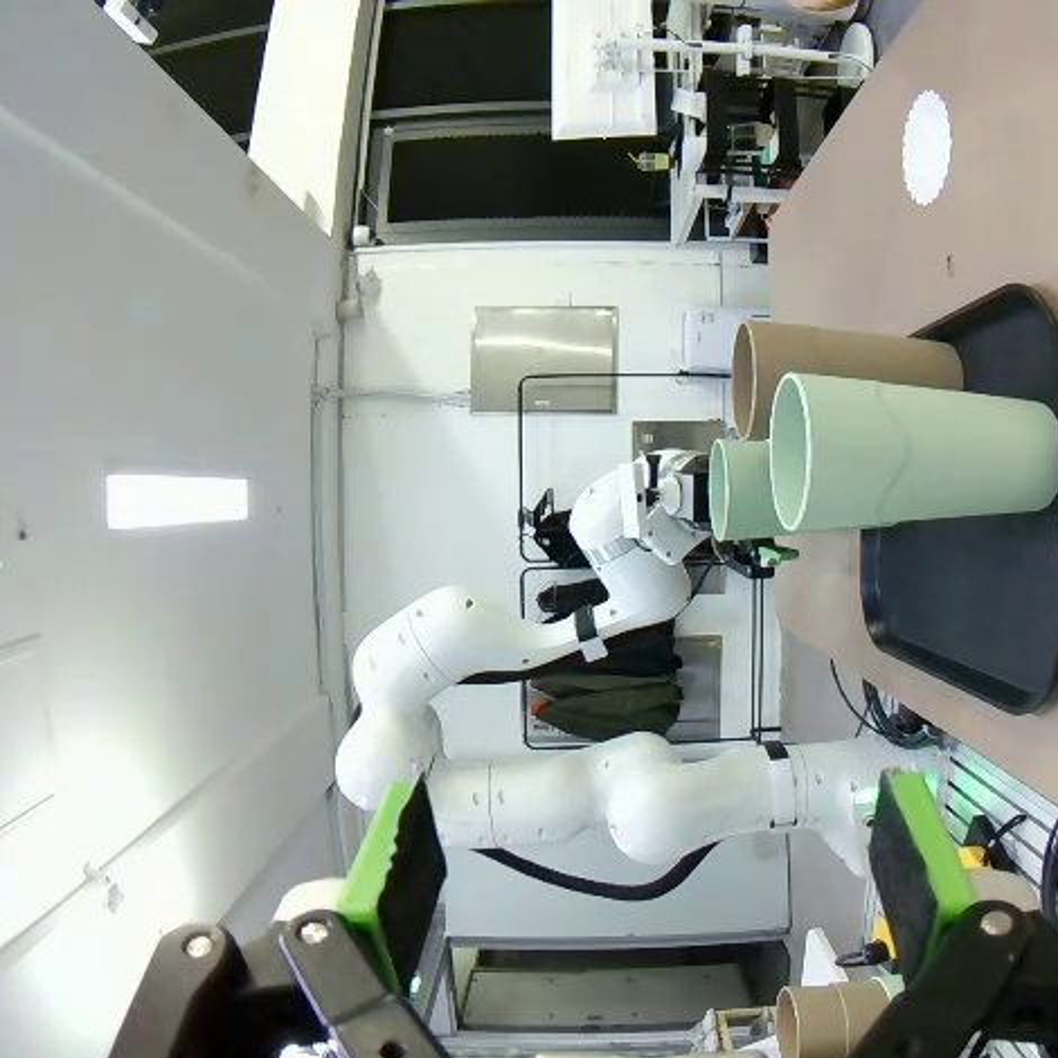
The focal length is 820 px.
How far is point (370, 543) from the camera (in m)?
4.56
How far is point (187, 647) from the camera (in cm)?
277.8
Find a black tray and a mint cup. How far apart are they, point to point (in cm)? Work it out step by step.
Black tray: pixel (962, 595), depth: about 55.6 cm
Mint cup: pixel (867, 455), depth: about 39.9 cm
Offset across the image: about 14.1 cm
Depth offset = 55.6 - 39.9 = 15.7 cm
Distance = sqrt(offset across the image^2 + depth offset^2) = sqrt(14.1^2 + 15.7^2) = 21.1 cm
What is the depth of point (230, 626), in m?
3.15
